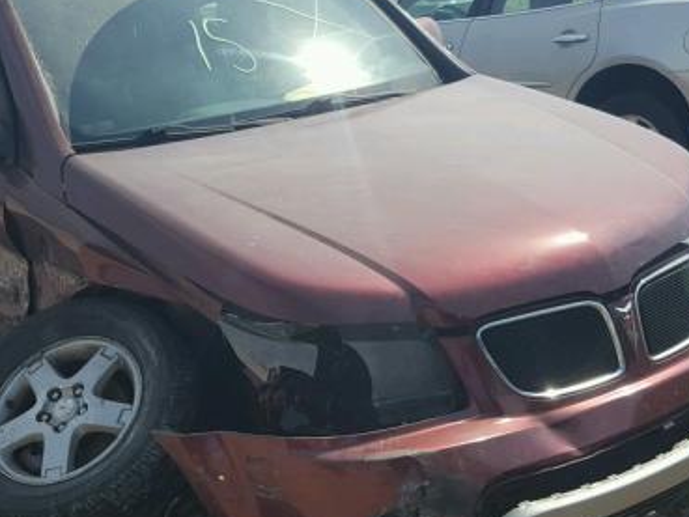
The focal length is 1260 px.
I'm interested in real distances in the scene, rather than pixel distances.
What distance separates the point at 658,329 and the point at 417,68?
1.73 m

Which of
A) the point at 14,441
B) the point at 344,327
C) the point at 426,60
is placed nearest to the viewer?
the point at 344,327

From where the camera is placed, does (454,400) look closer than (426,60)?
Yes

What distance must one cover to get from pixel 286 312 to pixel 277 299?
4 centimetres

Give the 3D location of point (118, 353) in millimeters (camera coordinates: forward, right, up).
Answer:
(3403, -617, -260)

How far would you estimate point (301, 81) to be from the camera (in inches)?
168

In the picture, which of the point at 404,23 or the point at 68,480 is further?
the point at 404,23

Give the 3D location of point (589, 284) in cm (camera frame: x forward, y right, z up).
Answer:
(309, 59, -6)

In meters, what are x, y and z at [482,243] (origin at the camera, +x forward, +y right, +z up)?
(3.09, 0.34, 0.04)

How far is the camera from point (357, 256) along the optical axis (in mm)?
3045

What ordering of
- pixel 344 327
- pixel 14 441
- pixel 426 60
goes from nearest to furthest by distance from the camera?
pixel 344 327
pixel 14 441
pixel 426 60

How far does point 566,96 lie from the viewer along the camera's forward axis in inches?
289

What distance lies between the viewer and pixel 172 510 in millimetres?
3422

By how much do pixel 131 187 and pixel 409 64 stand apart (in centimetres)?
152

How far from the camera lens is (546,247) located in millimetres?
3099

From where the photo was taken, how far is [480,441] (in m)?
2.84

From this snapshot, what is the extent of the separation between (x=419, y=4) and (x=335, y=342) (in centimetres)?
600

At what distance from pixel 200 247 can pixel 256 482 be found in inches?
24.5

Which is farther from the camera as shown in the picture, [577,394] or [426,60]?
[426,60]

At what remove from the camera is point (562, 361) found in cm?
305

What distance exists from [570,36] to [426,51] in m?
2.83

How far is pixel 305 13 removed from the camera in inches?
179

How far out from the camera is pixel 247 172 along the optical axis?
3560mm
